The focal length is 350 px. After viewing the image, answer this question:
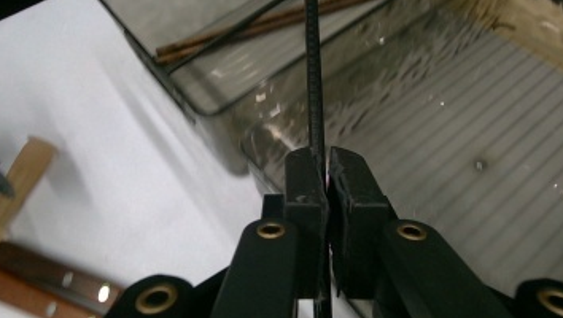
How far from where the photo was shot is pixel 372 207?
0.228 ft

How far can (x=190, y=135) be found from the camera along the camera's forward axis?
265 mm

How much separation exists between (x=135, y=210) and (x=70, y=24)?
0.748ft

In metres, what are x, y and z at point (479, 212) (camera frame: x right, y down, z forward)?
(0.123, 0.033, 0.213)

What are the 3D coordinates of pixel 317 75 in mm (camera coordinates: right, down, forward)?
(12, -27, 113)

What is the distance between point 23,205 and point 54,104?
0.304ft

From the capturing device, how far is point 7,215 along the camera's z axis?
24.0 cm

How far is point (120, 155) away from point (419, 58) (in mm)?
231

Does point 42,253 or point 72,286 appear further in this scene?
point 42,253

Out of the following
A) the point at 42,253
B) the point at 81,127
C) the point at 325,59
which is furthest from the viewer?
the point at 81,127

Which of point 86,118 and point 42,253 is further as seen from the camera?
point 86,118

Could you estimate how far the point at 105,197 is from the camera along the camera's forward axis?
0.811 feet

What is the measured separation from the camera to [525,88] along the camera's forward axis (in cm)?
25.2

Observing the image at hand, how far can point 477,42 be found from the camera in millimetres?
279

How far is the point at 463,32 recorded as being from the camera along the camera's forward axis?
0.257 meters

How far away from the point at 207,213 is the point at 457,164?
0.170 meters

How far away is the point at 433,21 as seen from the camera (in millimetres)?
217
